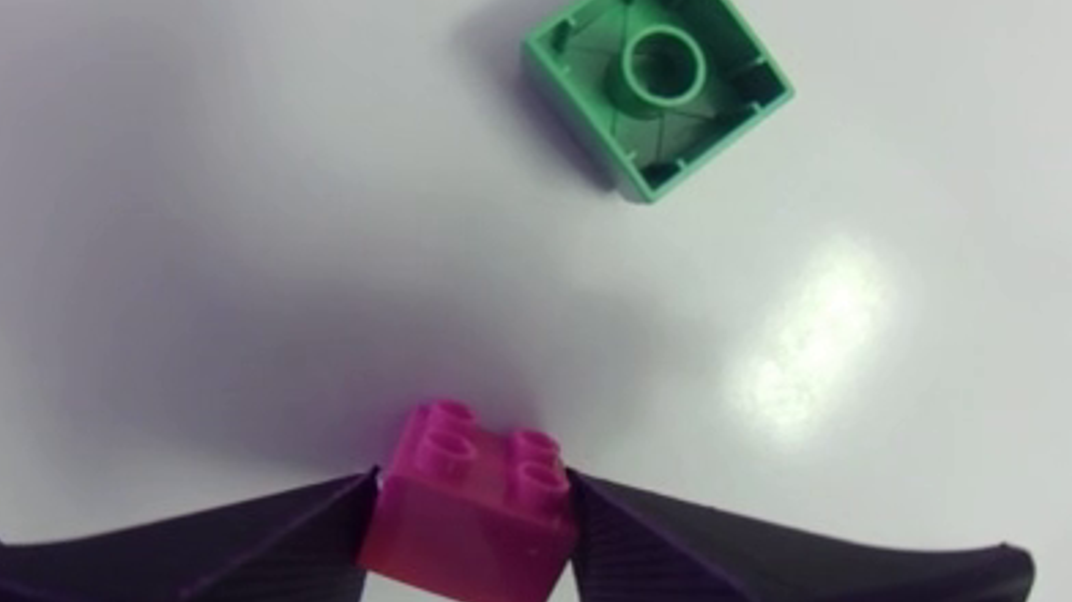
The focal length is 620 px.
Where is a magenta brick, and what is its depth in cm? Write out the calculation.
Pixel: (479, 502)
Endpoints: (379, 476), (573, 541)
Size in pixels = sqrt((573 - 379)^2 + (541 - 476)^2) = 205 px
Physical size ≈ 3.9 cm
Distance from the camera = focal length * physical size / size in pixels = 620 * 3.9 / 205 = 11.8 cm
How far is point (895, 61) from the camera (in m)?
0.103
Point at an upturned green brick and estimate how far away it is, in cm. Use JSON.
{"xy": [660, 67], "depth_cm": 9.4}
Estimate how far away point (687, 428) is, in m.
0.120
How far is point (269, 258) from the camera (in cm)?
11.7
